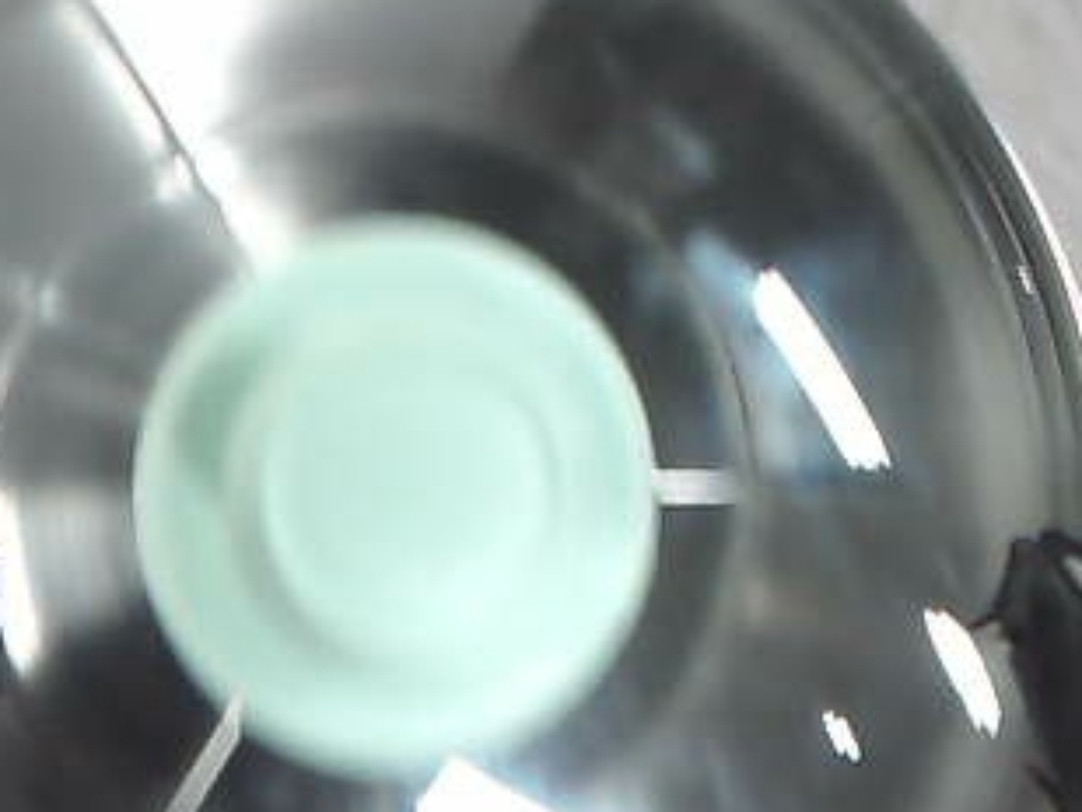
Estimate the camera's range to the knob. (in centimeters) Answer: 12.7 cm
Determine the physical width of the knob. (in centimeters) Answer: 4.8 cm
